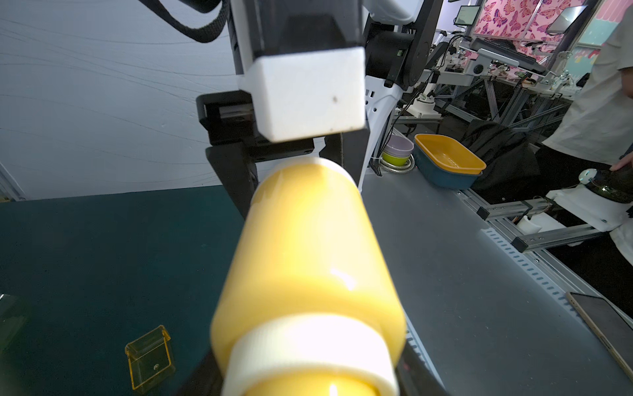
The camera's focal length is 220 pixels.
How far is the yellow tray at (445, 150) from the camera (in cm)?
78.7
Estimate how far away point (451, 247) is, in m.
0.547
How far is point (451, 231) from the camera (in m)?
0.587
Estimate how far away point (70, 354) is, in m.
0.322
